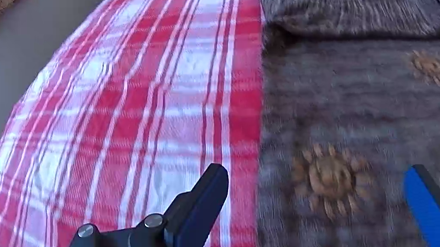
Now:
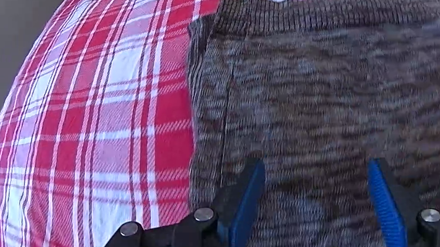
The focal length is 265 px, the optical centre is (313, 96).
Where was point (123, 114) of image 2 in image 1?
[213, 17]
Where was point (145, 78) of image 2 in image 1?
[228, 3]
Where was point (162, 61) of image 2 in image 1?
out of view
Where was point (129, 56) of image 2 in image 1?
out of view
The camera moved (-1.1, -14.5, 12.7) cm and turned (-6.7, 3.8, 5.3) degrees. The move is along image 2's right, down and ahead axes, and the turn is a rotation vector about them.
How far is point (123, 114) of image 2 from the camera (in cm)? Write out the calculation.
Same point in image 1: (213, 17)
Lens distortion: too large to triangulate
Estimated depth ≈ 17.5 cm
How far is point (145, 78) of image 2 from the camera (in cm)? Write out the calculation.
Same point in image 1: (228, 3)
Lens distortion: too large to triangulate
Estimated depth ≈ 19.8 cm
